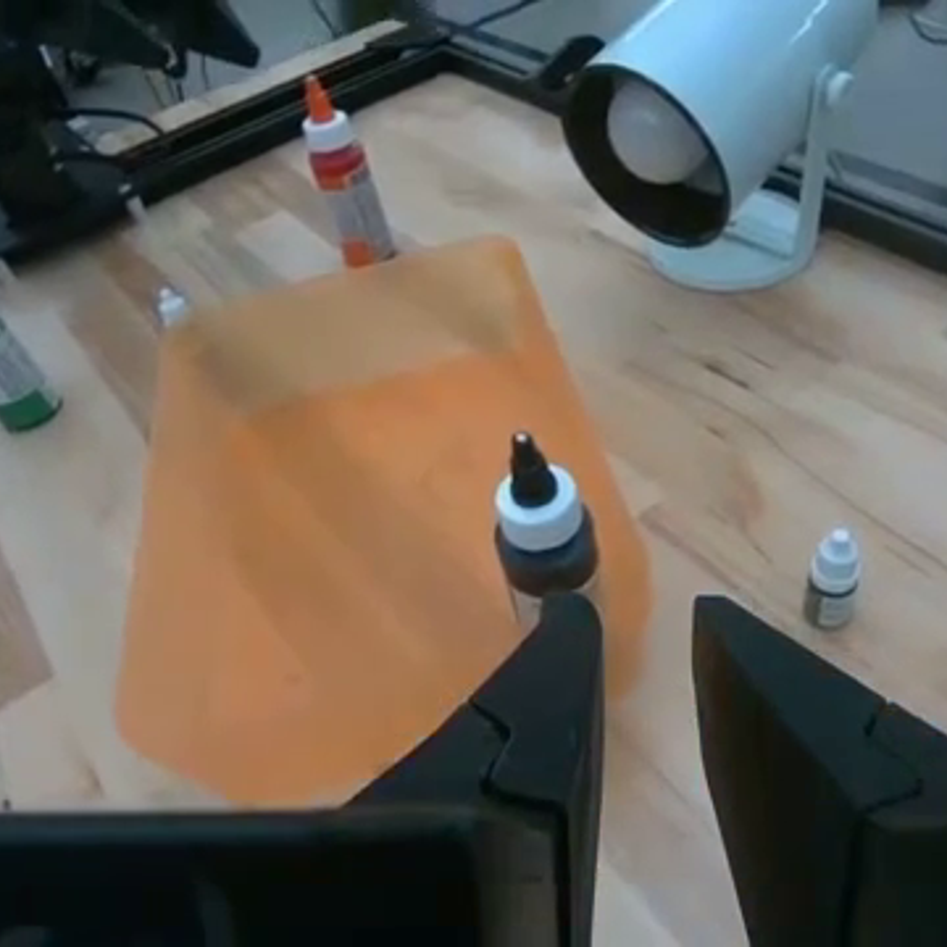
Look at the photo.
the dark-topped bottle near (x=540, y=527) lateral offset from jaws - Left by 20 millimeters.
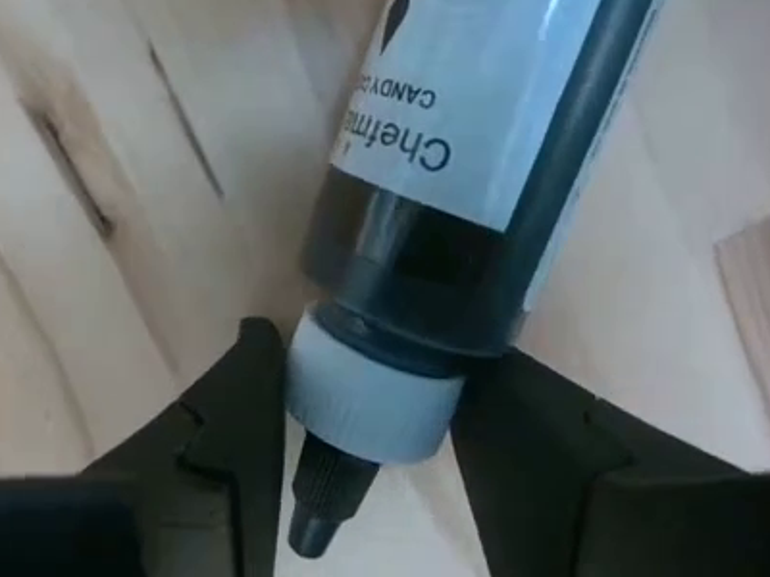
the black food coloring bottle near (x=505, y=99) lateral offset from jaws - Right by 13 millimeters.
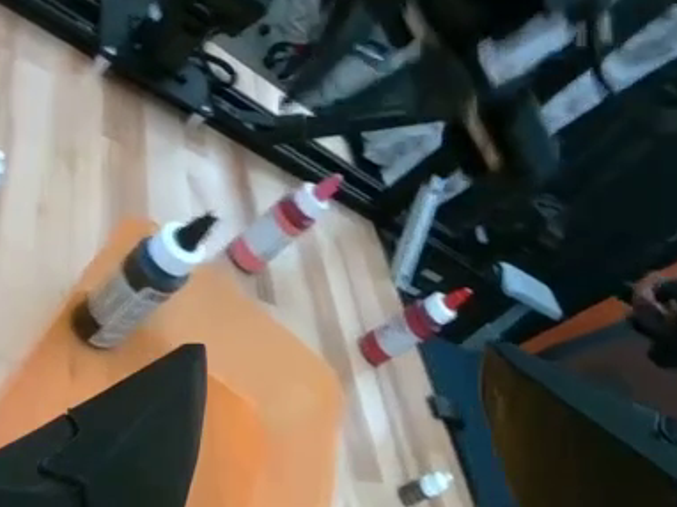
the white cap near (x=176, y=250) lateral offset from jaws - Left by 75 millimeters.
